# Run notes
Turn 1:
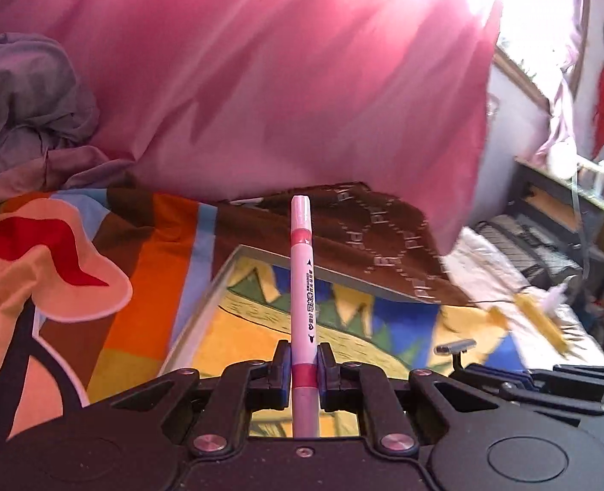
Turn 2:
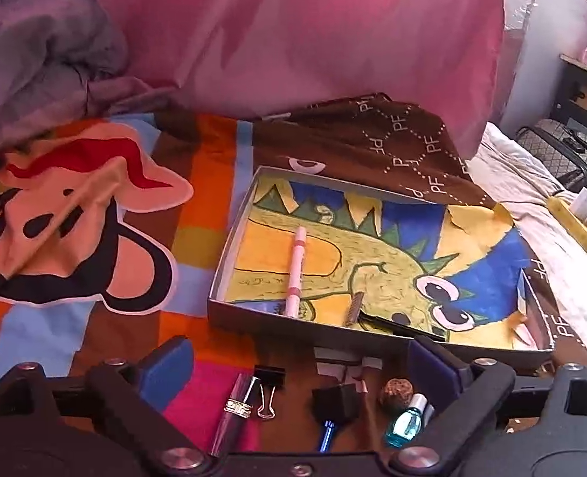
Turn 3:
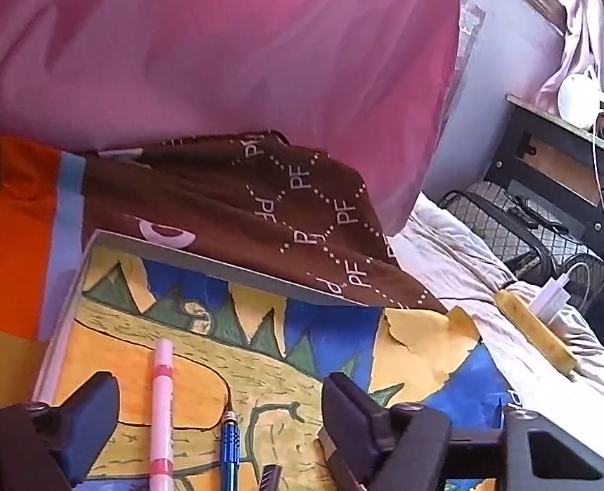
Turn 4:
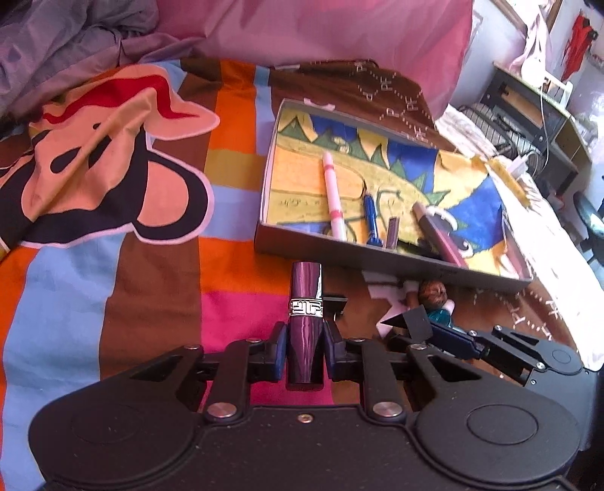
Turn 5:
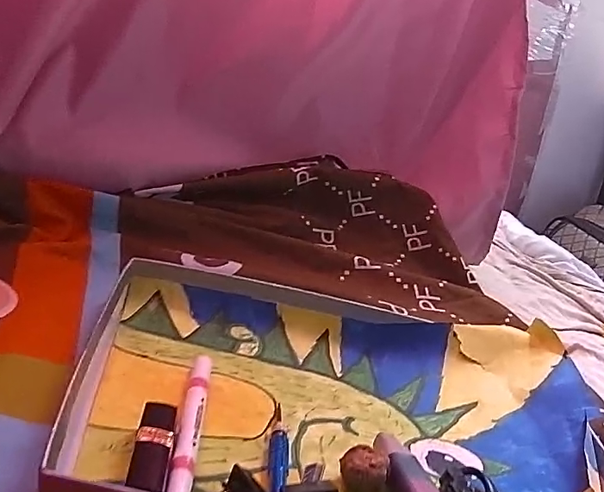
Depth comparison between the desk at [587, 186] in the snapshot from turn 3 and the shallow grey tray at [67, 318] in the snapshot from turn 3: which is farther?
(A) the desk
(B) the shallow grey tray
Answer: A
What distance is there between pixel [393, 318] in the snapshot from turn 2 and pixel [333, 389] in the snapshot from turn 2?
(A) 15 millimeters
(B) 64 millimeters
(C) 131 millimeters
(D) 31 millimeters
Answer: C
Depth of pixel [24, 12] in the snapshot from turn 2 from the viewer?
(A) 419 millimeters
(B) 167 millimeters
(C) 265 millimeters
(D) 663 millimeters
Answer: A
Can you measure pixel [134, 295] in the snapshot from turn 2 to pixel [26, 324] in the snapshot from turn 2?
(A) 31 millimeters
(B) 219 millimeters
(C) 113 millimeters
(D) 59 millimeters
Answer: C
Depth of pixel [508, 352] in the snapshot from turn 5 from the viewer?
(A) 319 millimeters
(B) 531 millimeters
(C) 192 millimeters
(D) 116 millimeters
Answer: B
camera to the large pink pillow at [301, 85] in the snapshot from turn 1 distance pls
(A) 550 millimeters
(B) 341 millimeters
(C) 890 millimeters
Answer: A
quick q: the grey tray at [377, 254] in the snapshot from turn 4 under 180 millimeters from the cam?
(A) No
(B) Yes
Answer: A
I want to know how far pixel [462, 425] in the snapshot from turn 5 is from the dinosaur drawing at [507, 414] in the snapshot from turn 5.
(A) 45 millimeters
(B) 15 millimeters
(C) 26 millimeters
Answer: A
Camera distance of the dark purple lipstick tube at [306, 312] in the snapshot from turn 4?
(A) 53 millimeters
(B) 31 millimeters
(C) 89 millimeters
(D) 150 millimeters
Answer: D
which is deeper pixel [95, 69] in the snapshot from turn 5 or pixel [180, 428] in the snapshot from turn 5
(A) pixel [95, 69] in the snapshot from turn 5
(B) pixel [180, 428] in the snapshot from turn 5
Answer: A
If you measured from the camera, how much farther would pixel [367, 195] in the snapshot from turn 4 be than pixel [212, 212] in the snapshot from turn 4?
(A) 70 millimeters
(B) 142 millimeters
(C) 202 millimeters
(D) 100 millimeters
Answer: A
